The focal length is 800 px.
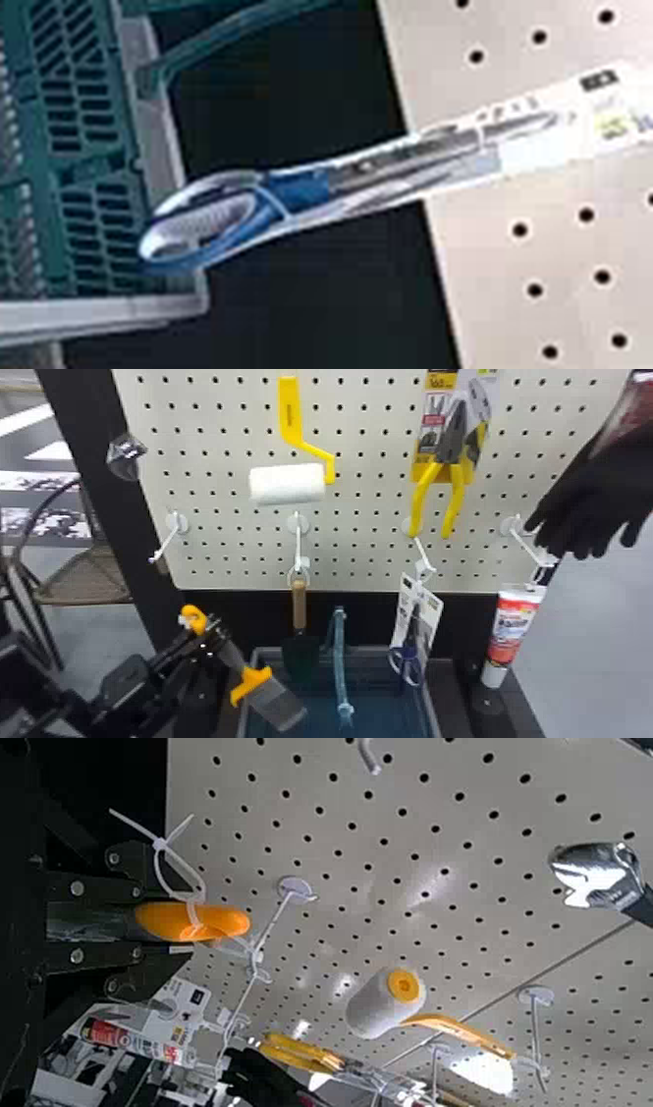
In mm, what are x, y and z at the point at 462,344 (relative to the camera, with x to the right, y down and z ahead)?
(64, 78, 398)

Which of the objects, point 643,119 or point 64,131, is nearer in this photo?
point 643,119

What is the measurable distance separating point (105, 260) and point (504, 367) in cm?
20.1

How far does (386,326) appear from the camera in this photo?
1.457 ft

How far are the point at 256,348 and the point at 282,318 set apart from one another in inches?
0.97

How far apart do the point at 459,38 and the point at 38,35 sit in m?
0.224

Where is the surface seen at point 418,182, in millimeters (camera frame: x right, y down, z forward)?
(33, 0, 316)

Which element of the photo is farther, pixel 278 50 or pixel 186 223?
pixel 278 50

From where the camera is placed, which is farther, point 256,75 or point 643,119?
point 256,75

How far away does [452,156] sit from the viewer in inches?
12.37

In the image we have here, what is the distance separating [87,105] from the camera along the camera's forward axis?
1.376 feet

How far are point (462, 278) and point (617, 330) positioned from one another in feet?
0.229

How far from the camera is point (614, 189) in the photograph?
15.26 inches

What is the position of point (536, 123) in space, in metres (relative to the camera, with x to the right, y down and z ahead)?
(0.075, -0.022, 0.315)

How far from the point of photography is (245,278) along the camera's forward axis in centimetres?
47.7

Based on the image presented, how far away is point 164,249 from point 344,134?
0.167 meters

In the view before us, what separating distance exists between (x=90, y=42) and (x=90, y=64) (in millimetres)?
12

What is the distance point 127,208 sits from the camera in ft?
1.330

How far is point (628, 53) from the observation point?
39.3cm

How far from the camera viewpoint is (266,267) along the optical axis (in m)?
0.472

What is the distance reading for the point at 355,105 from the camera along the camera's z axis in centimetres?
46.4
